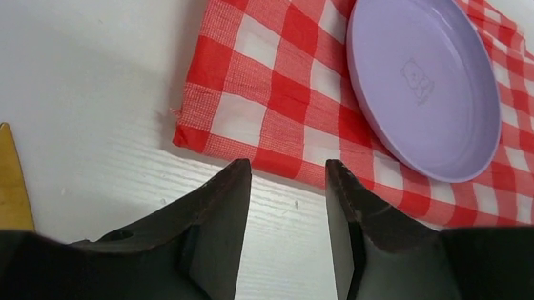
From the tips of the fingers, how far is it to the red-and-white checked cloth seen at (x=270, y=100), in mm? Roughly is fine.
98 mm.

To get my fingers lined up with the plate seen at (x=422, y=78), which way and how far do I move sideways, in mm? Roughly is fine.
116 mm right.

Tell me how much farther the gripper must advance to line up with the plate seen at (x=422, y=78). (Unit: mm) Roughly is fine.
177 mm.

